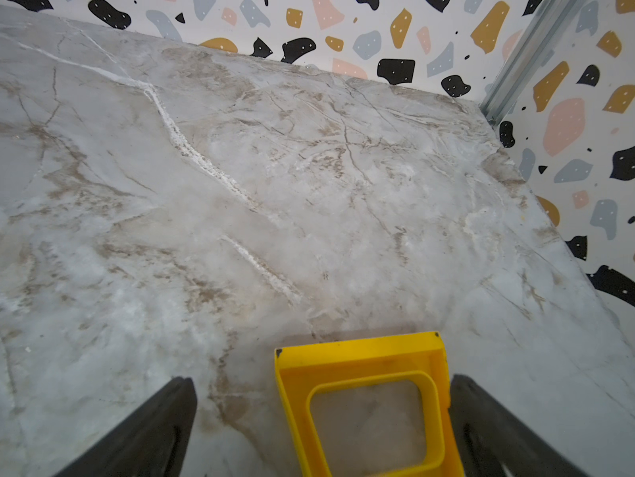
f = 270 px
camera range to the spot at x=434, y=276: 198 millimetres
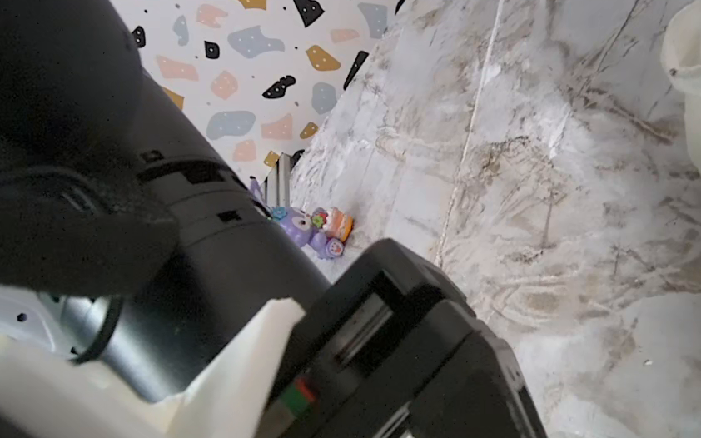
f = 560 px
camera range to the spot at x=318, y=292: 146 millimetres
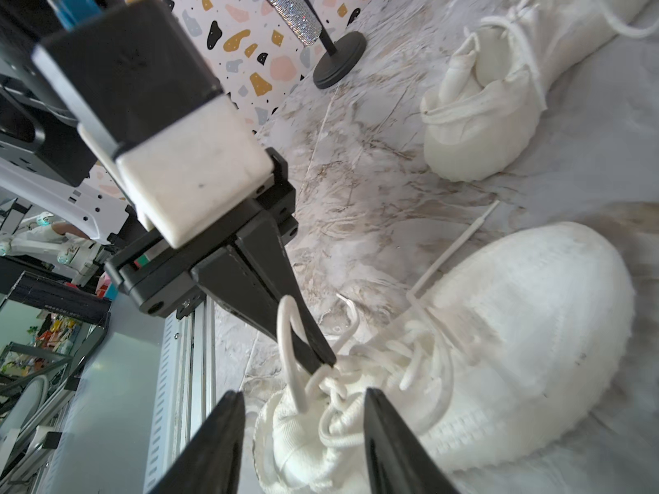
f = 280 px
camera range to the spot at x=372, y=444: 87 millimetres
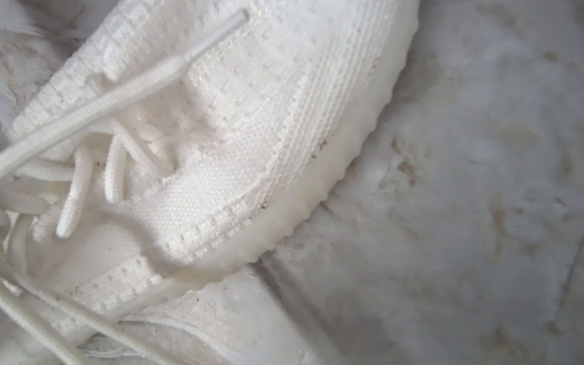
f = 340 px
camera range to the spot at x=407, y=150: 125 millimetres
